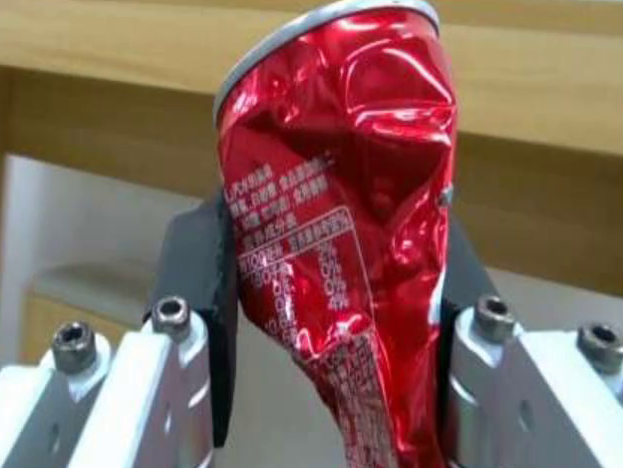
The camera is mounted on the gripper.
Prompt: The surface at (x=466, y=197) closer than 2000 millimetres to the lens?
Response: Yes.

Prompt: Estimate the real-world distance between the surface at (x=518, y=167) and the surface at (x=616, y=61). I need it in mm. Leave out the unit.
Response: 382

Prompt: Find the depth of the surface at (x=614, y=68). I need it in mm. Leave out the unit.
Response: 467

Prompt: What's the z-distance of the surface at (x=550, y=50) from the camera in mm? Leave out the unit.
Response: 486

